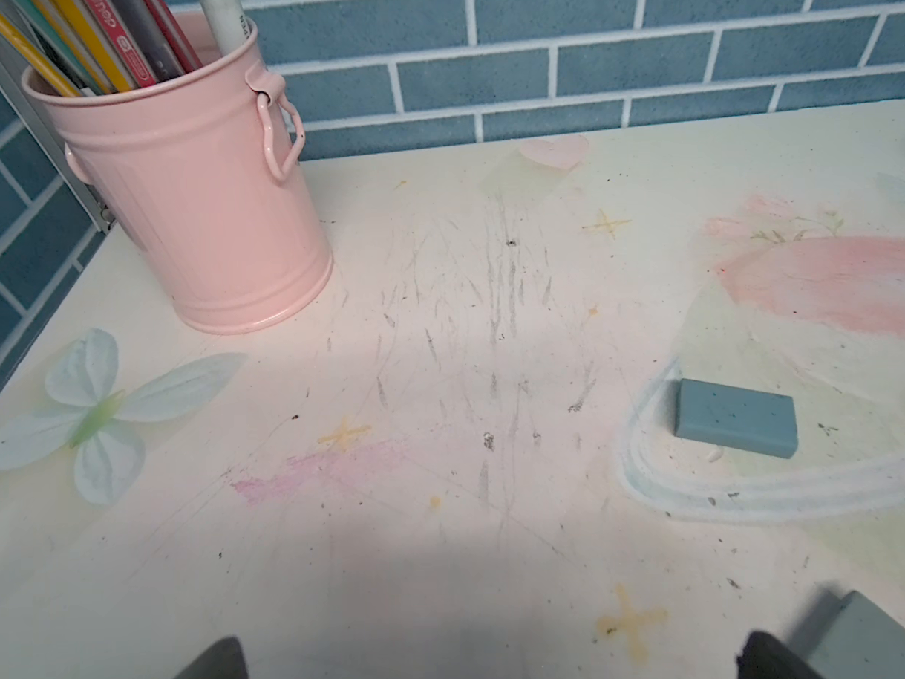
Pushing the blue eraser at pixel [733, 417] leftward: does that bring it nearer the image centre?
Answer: Yes.
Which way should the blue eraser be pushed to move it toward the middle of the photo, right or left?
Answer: Left.
